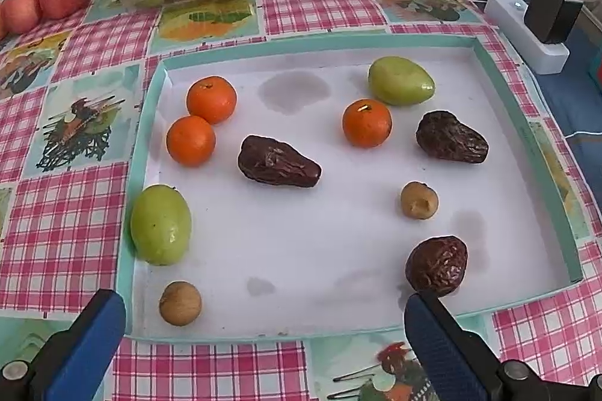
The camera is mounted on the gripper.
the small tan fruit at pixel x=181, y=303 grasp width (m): 0.023
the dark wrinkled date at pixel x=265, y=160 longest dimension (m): 0.051
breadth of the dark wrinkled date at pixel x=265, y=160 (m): 0.026
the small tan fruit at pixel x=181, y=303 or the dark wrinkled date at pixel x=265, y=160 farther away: dark wrinkled date
